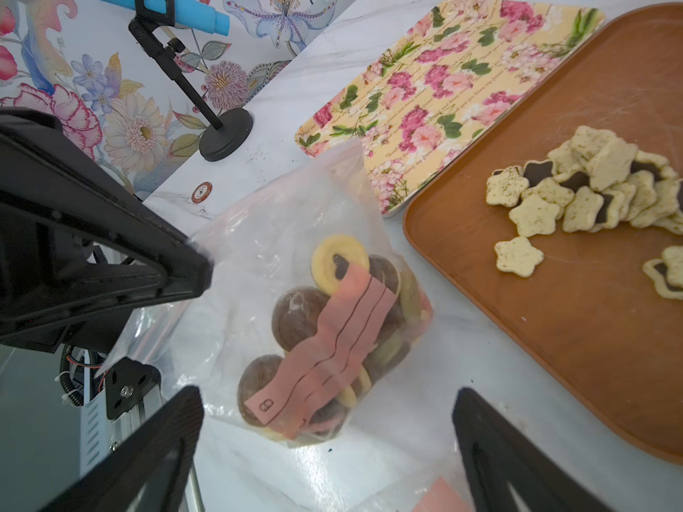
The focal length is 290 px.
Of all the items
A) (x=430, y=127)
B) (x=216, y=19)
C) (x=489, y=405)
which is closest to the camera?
(x=489, y=405)

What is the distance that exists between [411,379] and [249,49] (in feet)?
2.040

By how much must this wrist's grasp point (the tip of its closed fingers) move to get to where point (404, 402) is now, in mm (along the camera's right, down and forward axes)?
(49, 51, 117)

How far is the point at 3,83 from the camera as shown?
38.8 centimetres

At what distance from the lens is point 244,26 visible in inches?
20.65

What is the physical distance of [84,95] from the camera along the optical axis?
44.6 centimetres

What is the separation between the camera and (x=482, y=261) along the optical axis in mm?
235

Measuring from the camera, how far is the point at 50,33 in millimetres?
390

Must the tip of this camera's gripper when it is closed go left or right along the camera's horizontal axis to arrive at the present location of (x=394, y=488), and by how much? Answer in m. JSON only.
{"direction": "right", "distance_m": 0.038}

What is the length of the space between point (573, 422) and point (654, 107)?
23.7 centimetres

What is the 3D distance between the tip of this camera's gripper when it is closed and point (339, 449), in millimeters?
146

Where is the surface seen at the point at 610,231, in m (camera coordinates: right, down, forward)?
(0.187, -0.016, 0.209)

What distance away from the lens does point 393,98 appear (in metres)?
0.368

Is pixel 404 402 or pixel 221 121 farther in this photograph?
pixel 221 121

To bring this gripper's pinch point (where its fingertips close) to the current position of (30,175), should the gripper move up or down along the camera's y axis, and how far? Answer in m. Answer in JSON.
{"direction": "up", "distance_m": 0.069}

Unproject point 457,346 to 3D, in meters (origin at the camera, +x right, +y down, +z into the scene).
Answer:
(0.084, 0.061, 0.217)

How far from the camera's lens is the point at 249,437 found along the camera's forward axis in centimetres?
24.6

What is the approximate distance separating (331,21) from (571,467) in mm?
748

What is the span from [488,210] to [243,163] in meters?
0.363

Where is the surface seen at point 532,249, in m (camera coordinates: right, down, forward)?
(0.140, -0.005, 0.217)

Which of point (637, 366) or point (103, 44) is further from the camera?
point (103, 44)

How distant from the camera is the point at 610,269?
200 mm

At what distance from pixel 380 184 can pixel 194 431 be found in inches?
10.59

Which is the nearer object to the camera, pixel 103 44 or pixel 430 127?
pixel 430 127

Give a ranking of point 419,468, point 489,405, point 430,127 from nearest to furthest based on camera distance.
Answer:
point 489,405 < point 419,468 < point 430,127

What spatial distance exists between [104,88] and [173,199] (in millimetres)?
204

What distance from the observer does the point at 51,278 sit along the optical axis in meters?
0.100
